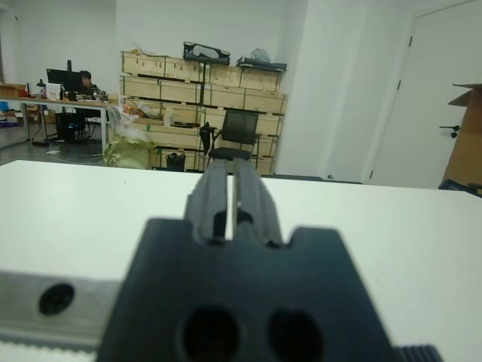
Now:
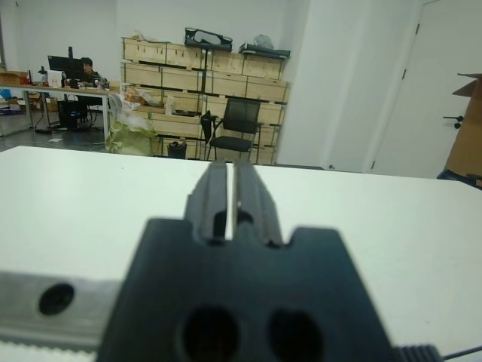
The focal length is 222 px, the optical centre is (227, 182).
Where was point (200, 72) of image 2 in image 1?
[199, 85]
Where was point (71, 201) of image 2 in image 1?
[72, 220]
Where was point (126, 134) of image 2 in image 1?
[125, 146]
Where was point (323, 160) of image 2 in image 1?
[321, 170]
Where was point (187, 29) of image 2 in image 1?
[185, 44]
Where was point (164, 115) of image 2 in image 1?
[163, 126]
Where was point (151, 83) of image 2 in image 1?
[149, 95]
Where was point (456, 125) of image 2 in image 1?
[452, 134]
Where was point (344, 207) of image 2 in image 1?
[358, 222]
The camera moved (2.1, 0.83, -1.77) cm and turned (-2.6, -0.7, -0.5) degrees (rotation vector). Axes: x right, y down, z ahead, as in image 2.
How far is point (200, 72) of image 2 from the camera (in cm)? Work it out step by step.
Same point in image 1: (199, 85)
Lens distortion: small
Corrected for the turn = (199, 85) rotated by (2.6, 0.7, 0.5) degrees = (202, 73)
Parallax in x = 202 - 200 = 2 px, too small to triangulate
Depth by eye ≈ 270.1 cm
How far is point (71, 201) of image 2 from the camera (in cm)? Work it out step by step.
Same point in image 1: (72, 220)
Lens distortion: small
Corrected for the turn = (72, 220) rotated by (2.6, 0.7, 0.5) degrees = (77, 208)
Parallax in y = 208 - 201 = 7 px, too small to triangulate
Depth by eye ≈ 36.9 cm
